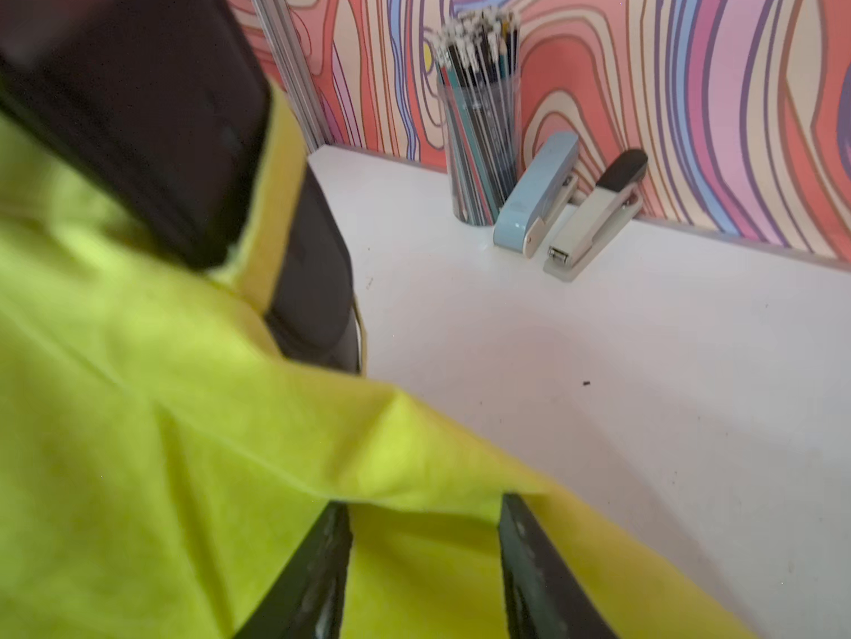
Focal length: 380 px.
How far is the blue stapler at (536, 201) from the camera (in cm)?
43.1
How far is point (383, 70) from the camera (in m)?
0.551
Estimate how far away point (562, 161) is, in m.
0.415
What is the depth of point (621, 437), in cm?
28.7
